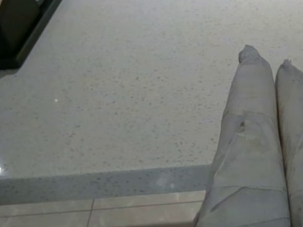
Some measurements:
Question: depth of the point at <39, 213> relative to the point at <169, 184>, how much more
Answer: 45 inches behind.

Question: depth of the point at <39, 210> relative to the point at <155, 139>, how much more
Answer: 45 inches behind.

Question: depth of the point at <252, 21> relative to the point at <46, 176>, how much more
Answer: 6 inches behind.

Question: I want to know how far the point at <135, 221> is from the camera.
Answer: Approximately 56 inches.

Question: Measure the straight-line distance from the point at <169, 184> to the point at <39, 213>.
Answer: 49 inches or so.

